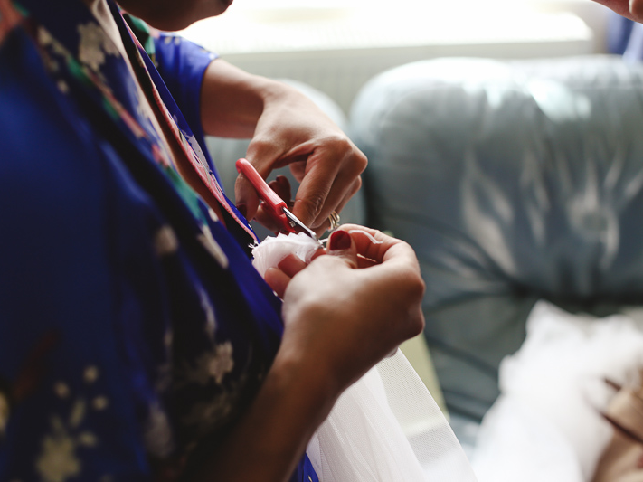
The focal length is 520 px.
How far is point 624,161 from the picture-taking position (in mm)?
1228

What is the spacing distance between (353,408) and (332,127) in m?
0.28

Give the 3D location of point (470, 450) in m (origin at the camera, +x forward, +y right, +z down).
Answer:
(1.03, 0.30, 0.42)

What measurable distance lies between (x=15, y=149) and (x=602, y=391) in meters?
1.07

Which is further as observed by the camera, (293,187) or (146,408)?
(293,187)

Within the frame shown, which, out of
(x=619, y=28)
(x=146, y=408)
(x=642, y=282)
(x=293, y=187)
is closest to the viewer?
(x=146, y=408)

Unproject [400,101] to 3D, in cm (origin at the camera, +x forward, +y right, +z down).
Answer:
(120, 18, -32)

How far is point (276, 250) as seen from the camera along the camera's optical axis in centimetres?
39

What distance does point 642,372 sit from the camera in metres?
1.01

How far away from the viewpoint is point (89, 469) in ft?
0.76

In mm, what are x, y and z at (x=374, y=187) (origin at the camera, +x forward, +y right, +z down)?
(1210, 124, -124)

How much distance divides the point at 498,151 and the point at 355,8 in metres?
0.76

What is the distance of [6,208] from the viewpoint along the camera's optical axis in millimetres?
217

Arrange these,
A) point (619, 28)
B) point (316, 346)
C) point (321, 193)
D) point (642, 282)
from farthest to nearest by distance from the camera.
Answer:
1. point (619, 28)
2. point (642, 282)
3. point (321, 193)
4. point (316, 346)

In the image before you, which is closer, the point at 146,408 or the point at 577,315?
the point at 146,408

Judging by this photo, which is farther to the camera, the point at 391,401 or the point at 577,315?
the point at 577,315

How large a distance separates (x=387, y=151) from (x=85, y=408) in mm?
1030

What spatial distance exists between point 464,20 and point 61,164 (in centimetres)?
170

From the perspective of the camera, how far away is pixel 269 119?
53 centimetres

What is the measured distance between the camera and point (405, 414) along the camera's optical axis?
525 mm

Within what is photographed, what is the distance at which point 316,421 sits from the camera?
11.9 inches

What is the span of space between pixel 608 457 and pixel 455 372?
1.13 ft

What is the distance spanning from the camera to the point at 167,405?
0.87 ft
